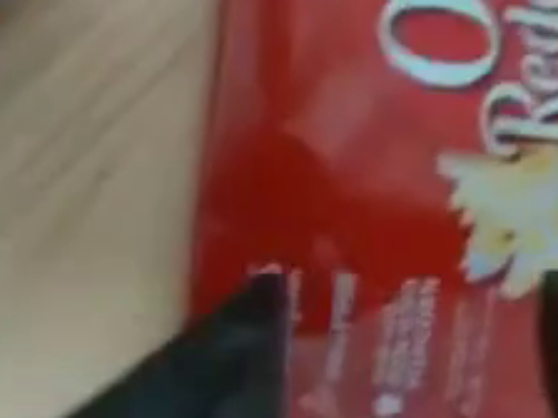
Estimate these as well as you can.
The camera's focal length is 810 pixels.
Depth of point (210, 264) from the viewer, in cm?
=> roughly 11.7 centimeters
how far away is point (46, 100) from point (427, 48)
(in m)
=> roughly 0.053 meters
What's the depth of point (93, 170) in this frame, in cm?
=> roughly 12.0 centimeters
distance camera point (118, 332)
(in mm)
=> roughly 128 millimeters
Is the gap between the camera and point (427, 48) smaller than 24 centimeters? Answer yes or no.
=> yes
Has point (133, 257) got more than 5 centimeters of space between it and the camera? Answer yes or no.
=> yes
